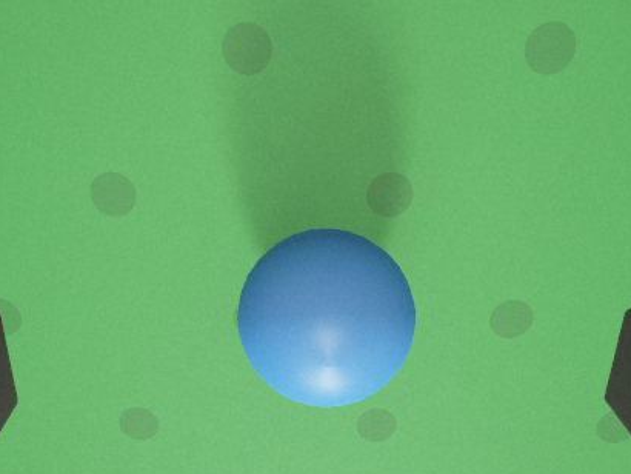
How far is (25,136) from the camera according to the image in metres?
0.172

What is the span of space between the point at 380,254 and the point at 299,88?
4.8 cm

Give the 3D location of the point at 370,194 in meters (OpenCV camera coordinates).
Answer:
(0.015, -0.011, 0.180)

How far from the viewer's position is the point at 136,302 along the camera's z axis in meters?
0.189

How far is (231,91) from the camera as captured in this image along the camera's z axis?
17.0 centimetres

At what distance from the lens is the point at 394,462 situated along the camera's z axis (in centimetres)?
21.1

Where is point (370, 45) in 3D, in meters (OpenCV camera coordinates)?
(0.013, -0.048, 0.167)

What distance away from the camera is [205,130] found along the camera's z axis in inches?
6.80

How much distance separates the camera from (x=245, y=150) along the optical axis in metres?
0.175

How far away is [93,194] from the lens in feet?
0.584

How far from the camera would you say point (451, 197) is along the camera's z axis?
0.592 feet
